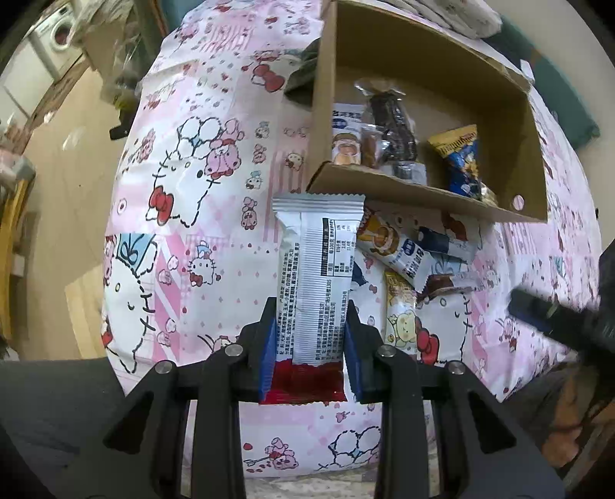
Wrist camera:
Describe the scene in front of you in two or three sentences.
You are looking down at a surface covered with a white and pink cartoon-print cloth, with your black gripper reaching in from the bottom. Several packaged items are scattered on the cloth, and more are inside a brown container near the top. A blurry dark shape, possibly another gripper or a hand, shows at the right edge, and a wooden-looking floor is visible on the left.
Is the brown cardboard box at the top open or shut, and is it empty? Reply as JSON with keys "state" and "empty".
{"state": "open", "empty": false}
What's the distance from my viewpoint to the pink cartoon-print bed sheet at (184,214), in inches? Just the number.
7.9
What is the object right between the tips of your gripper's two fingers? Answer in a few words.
A white and red wrapped packet, like a snack bar
